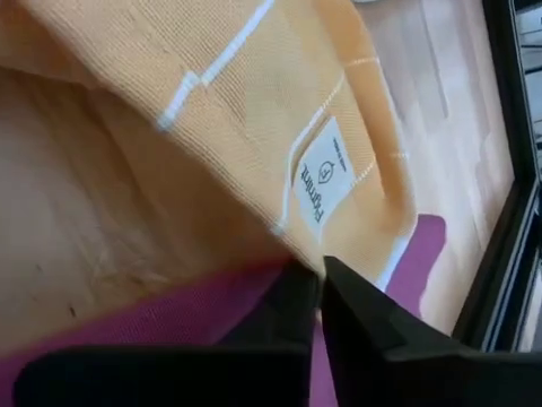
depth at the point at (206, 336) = 3.7 inches
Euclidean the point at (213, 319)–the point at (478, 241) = 10.0 inches
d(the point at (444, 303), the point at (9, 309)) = 8.9 inches
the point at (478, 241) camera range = 11.0 inches
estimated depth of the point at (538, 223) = 14.0 inches
